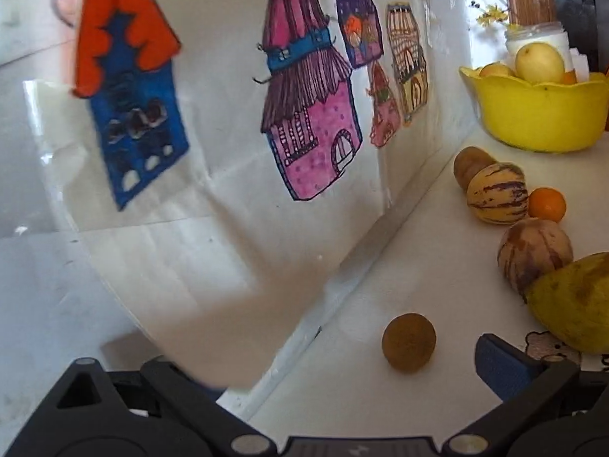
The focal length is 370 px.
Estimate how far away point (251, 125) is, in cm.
14.8
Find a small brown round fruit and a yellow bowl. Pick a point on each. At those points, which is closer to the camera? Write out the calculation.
Small brown round fruit: at (410, 337), depth ≈ 17.5 cm
Yellow bowl: at (551, 117), depth ≈ 36.0 cm
Compare the depths: 17.5 < 36.0
Closer: small brown round fruit
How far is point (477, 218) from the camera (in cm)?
29.9
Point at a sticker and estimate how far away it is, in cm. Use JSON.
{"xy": [129, 45], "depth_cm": 9.1}
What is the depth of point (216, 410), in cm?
7.3
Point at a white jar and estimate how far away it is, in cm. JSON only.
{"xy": [551, 32], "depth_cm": 33.7}
